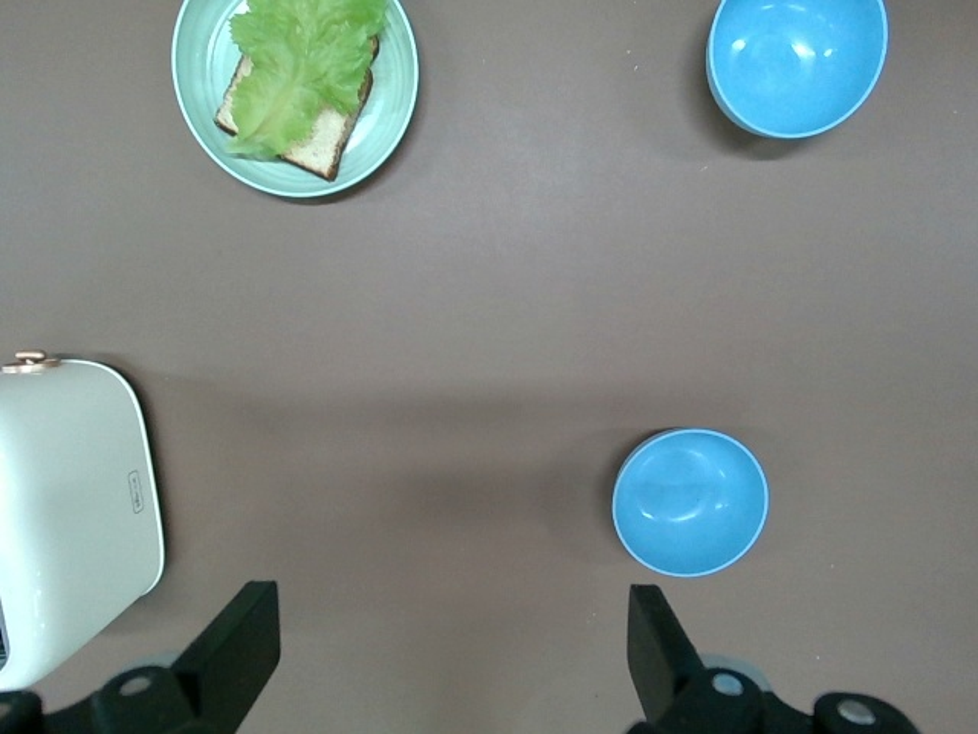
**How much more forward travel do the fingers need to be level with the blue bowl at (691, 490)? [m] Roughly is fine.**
Something like 0.38 m.

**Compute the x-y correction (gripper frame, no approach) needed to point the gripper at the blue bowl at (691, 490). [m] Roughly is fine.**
Move 0.19 m right and 0.08 m down.

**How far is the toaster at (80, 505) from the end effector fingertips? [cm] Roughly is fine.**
Looks like 42 cm.

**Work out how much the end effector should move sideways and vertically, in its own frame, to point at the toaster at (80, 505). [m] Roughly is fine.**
You'd move 0.31 m left and 0.06 m down.

